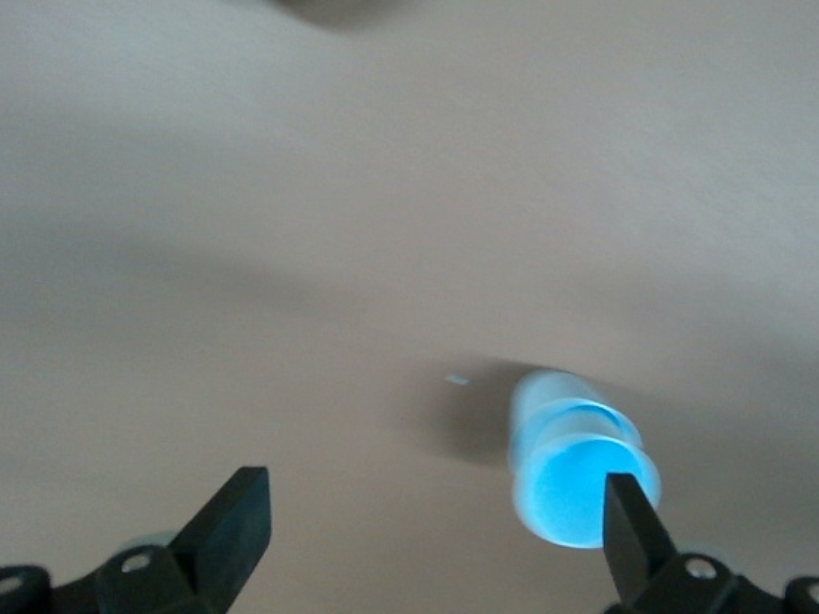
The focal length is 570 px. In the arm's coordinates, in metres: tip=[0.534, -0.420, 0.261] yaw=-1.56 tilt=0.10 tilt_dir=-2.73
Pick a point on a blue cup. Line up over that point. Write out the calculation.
Blue cup: pixel (572, 438)
Where the gripper would land: (444, 306)
Error right in the image ≈ 0.071 m
Error up in the image ≈ -0.055 m
Image right, in the arm's axes = (cos(yaw), sin(yaw)) = (cos(-1.56), sin(-1.56)) = (0.011, -1.000)
Image up, in the arm's axes = (-sin(yaw), cos(yaw)) = (1.000, 0.011)
Move = error right * image right + error up * image up = 0.071 * (0.011, -1.000) + (-0.055) * (1.000, 0.011) = (-0.054, -0.072) m
Target = tip + move = (0.534, -0.420) + (-0.054, -0.072) = (0.480, -0.492) m
Distance to move = sqrt((-0.054)^2 + (-0.072)^2) = 0.090 m
Lined up before moving (within 0.02 m)? 0.090 >= 0.02, so no
